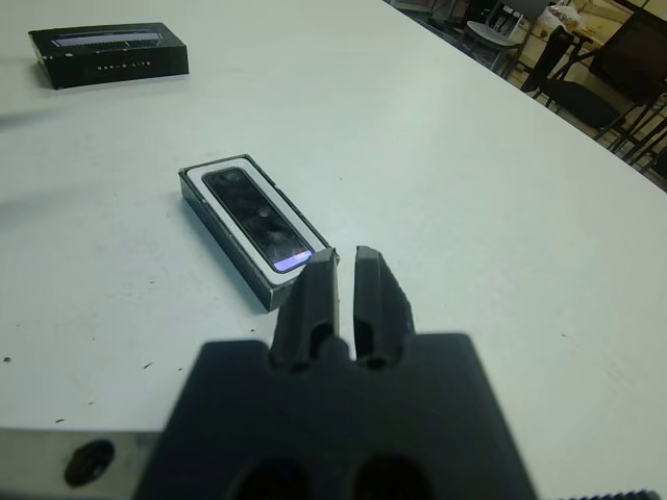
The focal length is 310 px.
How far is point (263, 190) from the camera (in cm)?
20.0
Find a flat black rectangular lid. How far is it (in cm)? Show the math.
Location: (108, 53)
Edge pixels: (39, 60), (185, 46)
Span in the image = sqrt((185 - 39)^2 + (60 - 46)^2) = 147 px
Real span ≈ 11.1 cm
Depth = focal length * real span / span in the image = 310 * 11.1 / 147 = 23.4 cm
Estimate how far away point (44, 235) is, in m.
0.166
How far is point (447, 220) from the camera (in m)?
0.266
